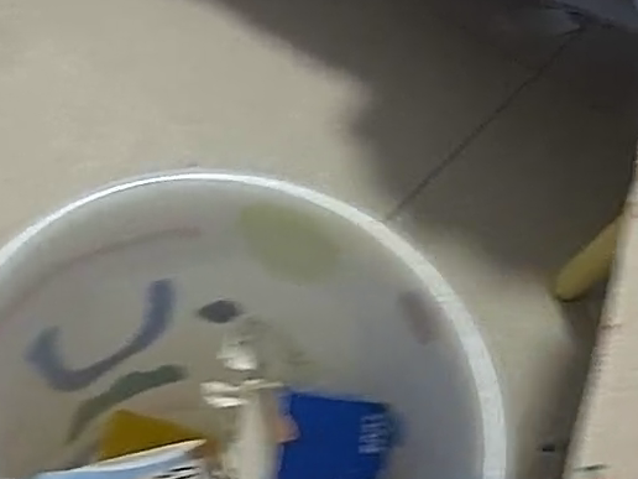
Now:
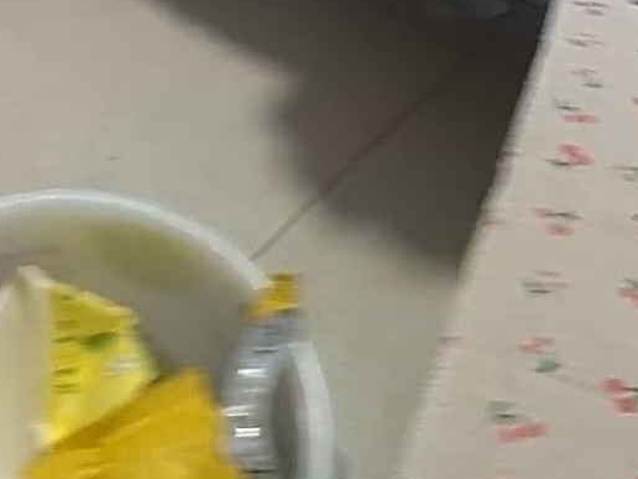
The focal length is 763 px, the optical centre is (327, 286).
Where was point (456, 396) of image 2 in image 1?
[624, 381]
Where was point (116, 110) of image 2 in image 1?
[193, 117]
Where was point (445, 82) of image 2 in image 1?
[519, 96]
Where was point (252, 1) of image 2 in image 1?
[325, 13]
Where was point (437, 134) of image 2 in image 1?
[514, 147]
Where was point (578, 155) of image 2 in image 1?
out of view
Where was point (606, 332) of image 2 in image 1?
out of view
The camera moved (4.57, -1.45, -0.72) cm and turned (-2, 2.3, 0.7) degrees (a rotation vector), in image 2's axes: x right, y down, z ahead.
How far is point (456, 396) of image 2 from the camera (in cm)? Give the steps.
Same point in image 1: (624, 381)
Lens distortion: too large to triangulate
Depth ≈ 24.7 cm
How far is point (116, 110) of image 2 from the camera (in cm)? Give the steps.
Same point in image 1: (193, 117)
Lens distortion: too large to triangulate
Depth ≈ 71.2 cm
